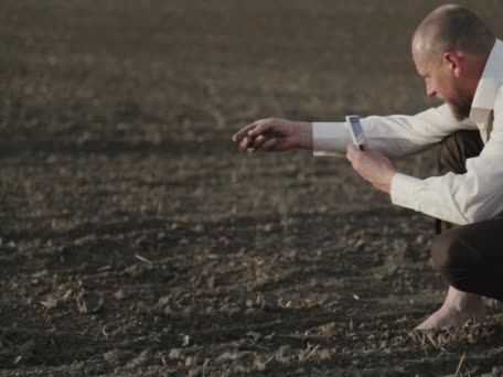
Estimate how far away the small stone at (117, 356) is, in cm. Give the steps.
Edge pixels: (103, 355), (131, 355)
Physical size ≈ 11.5 cm
Size in pixels = 131 - 103 = 28 px
Focal length ≈ 1060 px
Depth = focal length × physical size / size in pixels = 1060 × 11.5 / 28 = 435.4 cm
